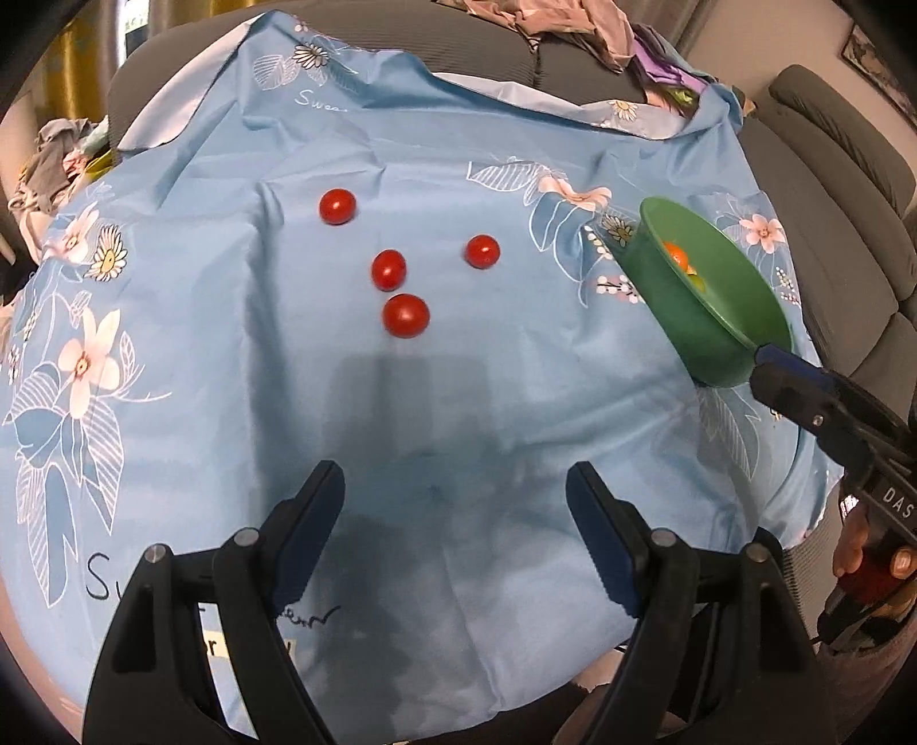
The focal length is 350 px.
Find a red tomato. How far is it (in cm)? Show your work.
Pixel: (406, 314)
Edge pixels: (381, 316), (429, 316)
Size in pixels = 429 - 381 = 48 px
Physical size ~ 2.9 cm
Distance from the camera = focal length * physical size / size in pixels = 350 * 2.9 / 48 = 21.1 cm
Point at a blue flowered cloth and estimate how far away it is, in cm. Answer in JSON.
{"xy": [202, 345], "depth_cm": 17.9}
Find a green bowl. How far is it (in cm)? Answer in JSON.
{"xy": [717, 327], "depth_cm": 20.1}
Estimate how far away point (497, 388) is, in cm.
21.7
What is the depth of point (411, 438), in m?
0.190
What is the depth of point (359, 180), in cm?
26.5
